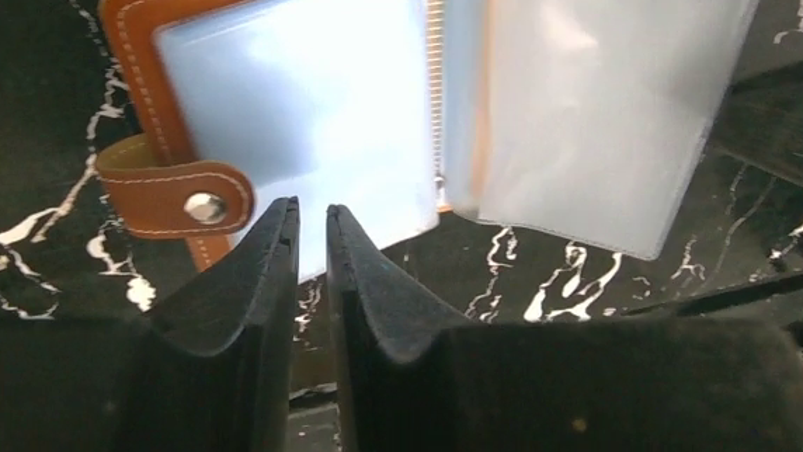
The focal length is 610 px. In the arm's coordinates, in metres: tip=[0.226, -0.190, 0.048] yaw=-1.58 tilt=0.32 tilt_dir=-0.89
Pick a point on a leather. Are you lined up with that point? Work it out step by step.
Leather: pixel (142, 7)
Spot straight below the gripper: (293, 168)
Error right in the picture ≈ -0.030 m
Error up in the picture ≈ 0.050 m
Picture right, in the arm's axes = (cos(yaw), sin(yaw)) = (cos(-1.58), sin(-1.58)) = (-0.009, -1.000)
Picture up, in the arm's axes = (-sin(yaw), cos(yaw)) = (1.000, -0.009)
Move = error right × picture right + error up × picture up = -0.030 × (-0.009, -1.000) + 0.050 × (1.000, -0.009) = (0.050, 0.030) m
Target = tip + move = (0.226, -0.190) + (0.050, 0.030) = (0.276, -0.160) m
Length of the move = √(0.050² + 0.030²) = 0.058 m
Lined up (within 0.02 m)? 0.058 ≥ 0.02, so no
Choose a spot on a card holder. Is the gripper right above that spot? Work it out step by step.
Card holder: pixel (282, 59)
Spot straight below the gripper: (293, 168)
Error right in the picture ≈ -0.001 m
Error up in the picture ≈ 0.033 m
Picture right, in the arm's axes = (cos(yaw), sin(yaw)) = (cos(-1.58), sin(-1.58)) = (-0.009, -1.000)
Picture up, in the arm's axes = (-sin(yaw), cos(yaw)) = (1.000, -0.009)
Move = error right × picture right + error up × picture up = -0.001 × (-0.009, -1.000) + 0.033 × (1.000, -0.009) = (0.033, 0.001) m
Target = tip + move = (0.226, -0.190) + (0.033, 0.001) = (0.259, -0.189) m
Length of the move = √(0.033² + 0.001²) = 0.033 m
Lined up (within 0.02 m)? 0.033 ≥ 0.02, so no
